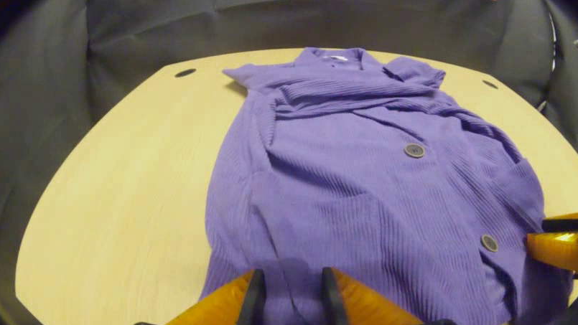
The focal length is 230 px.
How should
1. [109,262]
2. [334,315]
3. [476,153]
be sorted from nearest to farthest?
1. [334,315]
2. [109,262]
3. [476,153]

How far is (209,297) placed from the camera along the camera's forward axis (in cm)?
9.7

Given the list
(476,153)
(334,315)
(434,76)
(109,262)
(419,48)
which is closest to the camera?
(334,315)

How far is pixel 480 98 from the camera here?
356 millimetres

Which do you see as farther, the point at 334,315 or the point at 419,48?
the point at 419,48

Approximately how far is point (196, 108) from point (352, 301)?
0.36m

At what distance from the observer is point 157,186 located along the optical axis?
0.22 m

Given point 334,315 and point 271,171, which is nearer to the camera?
point 334,315

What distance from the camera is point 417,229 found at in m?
0.15

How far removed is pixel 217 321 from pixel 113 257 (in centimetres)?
15.7

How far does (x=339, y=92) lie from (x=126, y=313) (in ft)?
1.15

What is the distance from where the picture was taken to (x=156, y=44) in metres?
0.59

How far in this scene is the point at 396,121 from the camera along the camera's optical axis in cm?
26.3

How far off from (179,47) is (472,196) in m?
0.84

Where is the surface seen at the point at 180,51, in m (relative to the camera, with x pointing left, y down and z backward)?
(0.357, -0.427, -0.618)

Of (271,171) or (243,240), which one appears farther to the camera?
(271,171)

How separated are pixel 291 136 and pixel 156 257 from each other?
0.641 feet

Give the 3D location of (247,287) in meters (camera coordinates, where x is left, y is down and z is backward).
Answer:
(0.024, 0.078, -0.109)

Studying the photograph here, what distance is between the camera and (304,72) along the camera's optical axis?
30.1cm

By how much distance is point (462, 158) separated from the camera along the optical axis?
20.4 cm

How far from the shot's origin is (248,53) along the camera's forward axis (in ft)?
1.95

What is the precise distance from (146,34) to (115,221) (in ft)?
2.49

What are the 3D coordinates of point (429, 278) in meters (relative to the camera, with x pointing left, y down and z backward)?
(-0.094, 0.085, -0.113)
